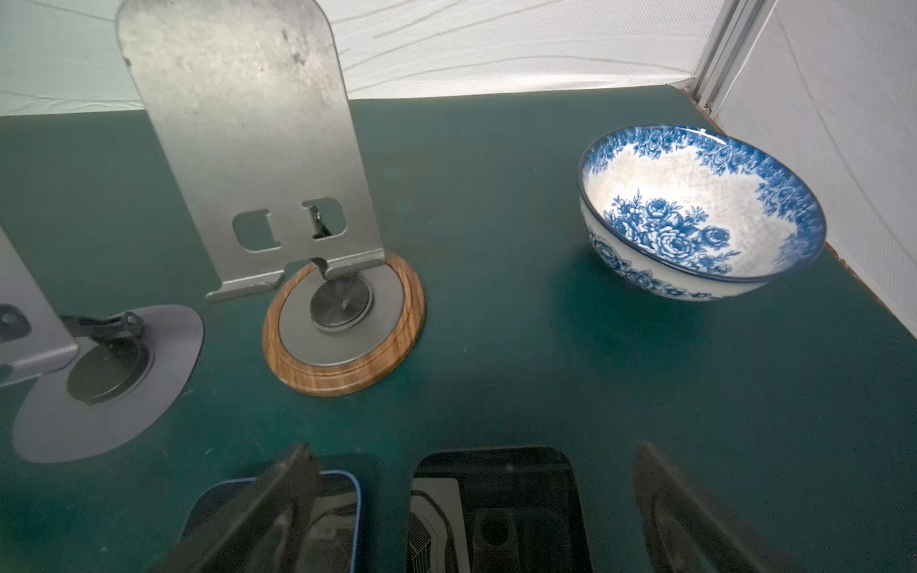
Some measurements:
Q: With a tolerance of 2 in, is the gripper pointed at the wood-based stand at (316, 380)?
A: no
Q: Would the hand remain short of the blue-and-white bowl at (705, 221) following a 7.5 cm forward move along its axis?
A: yes
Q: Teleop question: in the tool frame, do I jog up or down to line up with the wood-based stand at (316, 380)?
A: down
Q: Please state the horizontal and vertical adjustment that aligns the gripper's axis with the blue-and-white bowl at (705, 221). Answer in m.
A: 0.156 m right, 0.023 m up
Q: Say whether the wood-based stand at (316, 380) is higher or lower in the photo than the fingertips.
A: higher
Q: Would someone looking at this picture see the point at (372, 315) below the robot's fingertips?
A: no
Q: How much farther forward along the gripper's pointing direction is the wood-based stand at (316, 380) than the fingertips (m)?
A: 0.068 m
